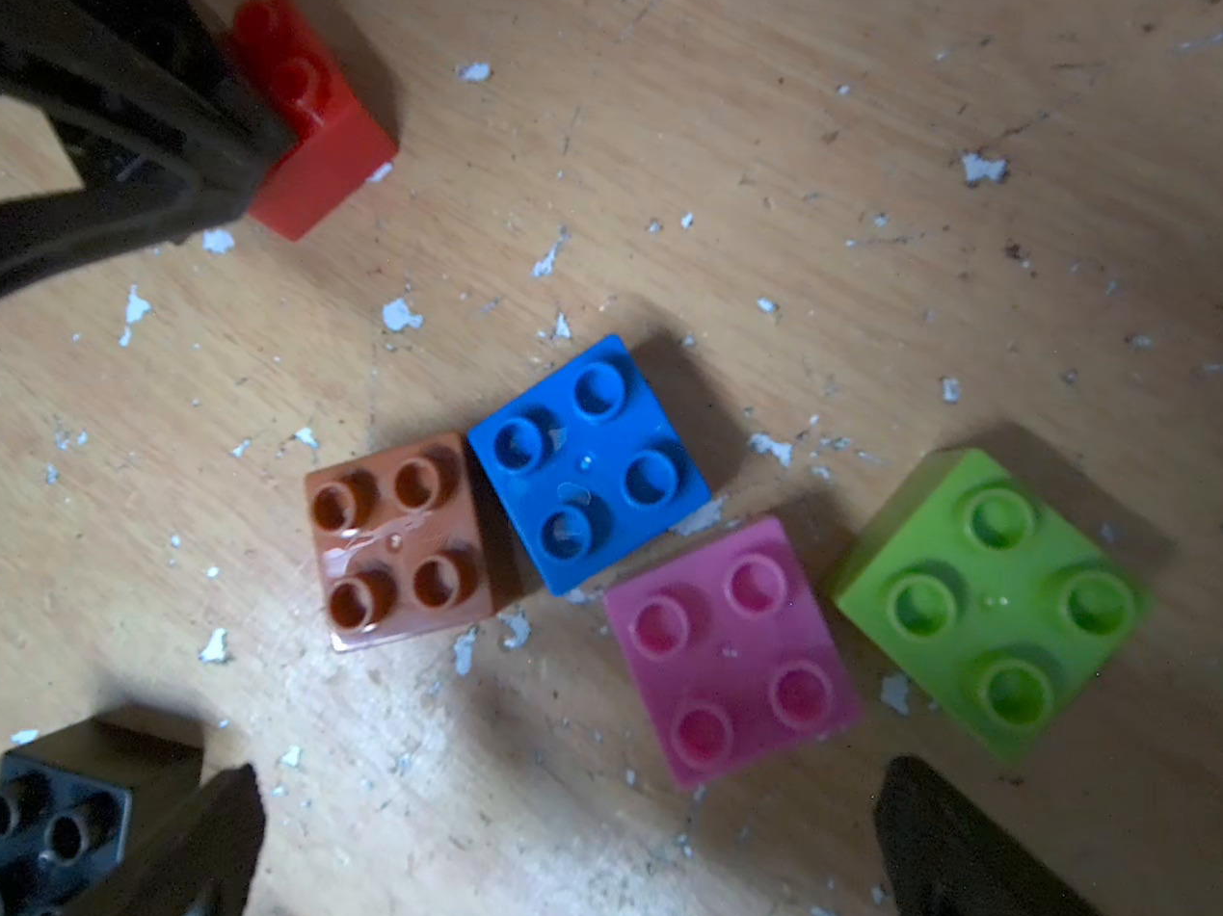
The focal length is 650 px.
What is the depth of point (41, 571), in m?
0.152
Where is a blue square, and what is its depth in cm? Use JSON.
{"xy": [587, 464], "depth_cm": 11.0}
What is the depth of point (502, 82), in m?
0.140
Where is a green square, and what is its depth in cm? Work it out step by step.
Location: (993, 602)
Edge pixels: (912, 677), (1057, 513)
Apparent span = sqrt((1057 - 912)^2 + (677 - 513)^2) = 219 px
True span: about 3.1 cm
Depth = focal length * true span / apparent span = 650 * 3.1 / 219 = 9.2 cm
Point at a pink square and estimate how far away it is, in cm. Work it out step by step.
Location: (728, 647)
Edge pixels: (639, 692), (823, 616)
Apparent span = sqrt((823 - 639)^2 + (692 - 616)^2) = 199 px
True span: about 3.1 cm
Depth = focal length * true span / apparent span = 650 * 3.1 / 199 = 10.1 cm
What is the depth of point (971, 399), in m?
0.117
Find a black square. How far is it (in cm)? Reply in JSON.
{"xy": [46, 834], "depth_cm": 11.9}
